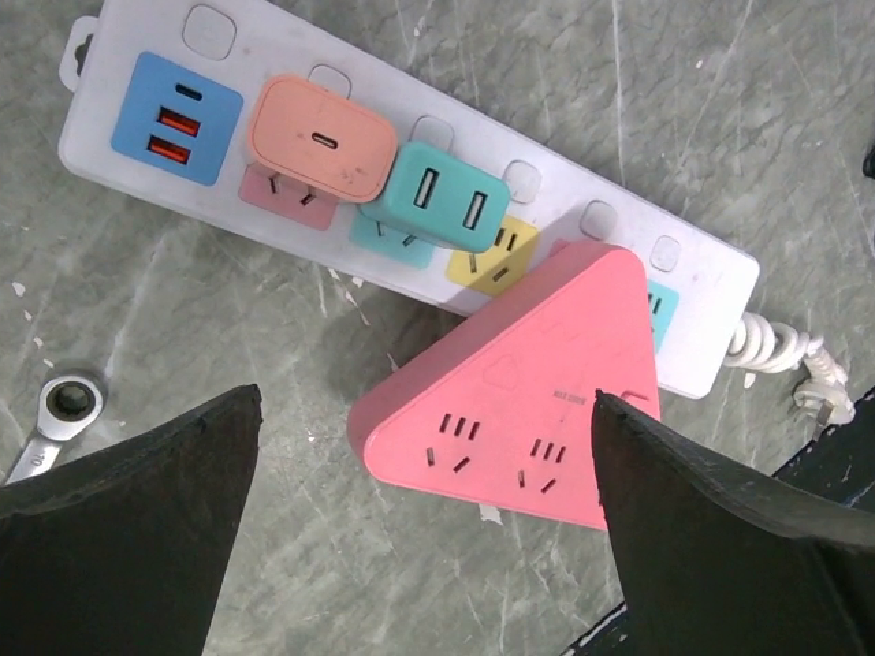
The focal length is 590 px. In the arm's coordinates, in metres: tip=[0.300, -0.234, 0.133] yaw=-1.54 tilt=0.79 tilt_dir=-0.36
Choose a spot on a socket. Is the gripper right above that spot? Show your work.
Socket: at (472, 424)
Spot straight below the gripper: (337, 327)
Offset right in the image ≈ 0.040 m
Offset up in the image ≈ -0.030 m
Image right, in the arm's axes = (cos(yaw), sin(yaw)) = (cos(-1.54), sin(-1.54)) = (0.031, -1.000)
Image up, in the arm's axes = (-sin(yaw), cos(yaw)) = (1.000, 0.031)
Move = offset right · image right + offset up · image up = 0.040 · (0.031, -1.000) + (-0.030) · (1.000, 0.031) = (-0.029, -0.041) m
Goal = tip + move = (0.300, -0.234) + (-0.029, -0.041) = (0.271, -0.275) m
Length of the move = √((-0.029)² + (-0.041)²) = 0.050 m
Lined up (within 0.02 m)? 0.050 ≥ 0.02, so no
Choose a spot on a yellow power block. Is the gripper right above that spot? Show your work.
Yellow power block: at (491, 269)
Spot straight below the gripper: (337, 327)
Offset right in the image ≈ 0.059 m
Offset up in the image ≈ 0.026 m
Image right, in the arm's axes = (cos(yaw), sin(yaw)) = (cos(-1.54), sin(-1.54)) = (0.031, -1.000)
Image up, in the arm's axes = (-sin(yaw), cos(yaw)) = (1.000, 0.031)
Move = offset right · image right + offset up · image up = 0.059 · (0.031, -1.000) + 0.026 · (1.000, 0.031) = (0.028, -0.058) m
Goal = tip + move = (0.300, -0.234) + (0.028, -0.058) = (0.328, -0.292) m
Length of the move = √(0.028² + (-0.058)²) = 0.064 m
Lined up (within 0.02 m)? 0.064 ≥ 0.02, so no
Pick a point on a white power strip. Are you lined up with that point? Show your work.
White power strip: at (238, 41)
Spot straight below the gripper: (337, 327)
Offset right in the image ≈ -0.038 m
Offset up in the image ≈ 0.105 m
Image right, in the arm's axes = (cos(yaw), sin(yaw)) = (cos(-1.54), sin(-1.54)) = (0.031, -1.000)
Image up, in the arm's axes = (-sin(yaw), cos(yaw)) = (1.000, 0.031)
Move = offset right · image right + offset up · image up = -0.038 · (0.031, -1.000) + 0.105 · (1.000, 0.031) = (0.104, 0.041) m
Goal = tip + move = (0.300, -0.234) + (0.104, 0.041) = (0.404, -0.193) m
Length of the move = √(0.104² + 0.041²) = 0.112 m
Lined up (within 0.02 m)? 0.112 ≥ 0.02, so no
